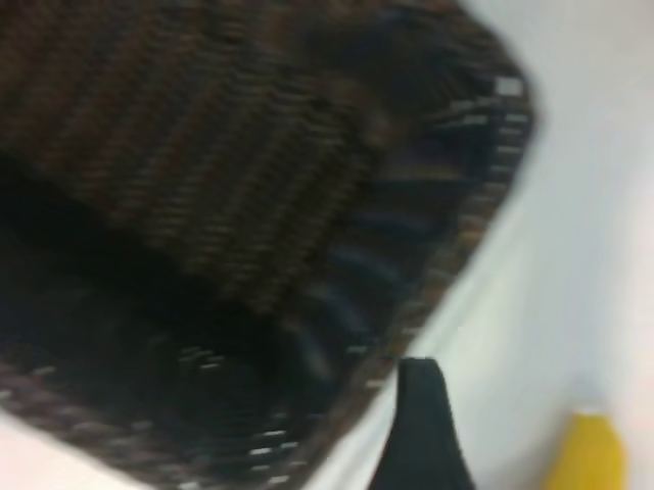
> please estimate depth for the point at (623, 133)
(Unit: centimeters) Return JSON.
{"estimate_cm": 32.2}
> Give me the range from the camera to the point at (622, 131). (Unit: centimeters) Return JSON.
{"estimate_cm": 32.1}
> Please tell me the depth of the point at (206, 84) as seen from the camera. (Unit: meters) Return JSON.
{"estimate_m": 0.290}
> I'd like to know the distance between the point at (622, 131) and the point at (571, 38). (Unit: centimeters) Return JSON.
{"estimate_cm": 6.4}
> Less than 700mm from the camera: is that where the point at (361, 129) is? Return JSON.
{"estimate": true}
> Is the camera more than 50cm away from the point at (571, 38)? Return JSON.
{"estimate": false}
